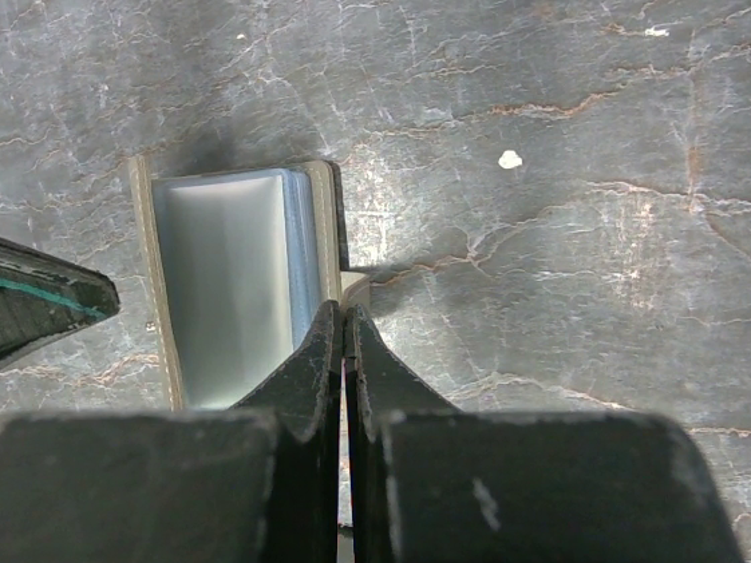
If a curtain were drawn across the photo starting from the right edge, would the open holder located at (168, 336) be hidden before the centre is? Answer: no
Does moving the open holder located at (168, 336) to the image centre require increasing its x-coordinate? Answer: yes
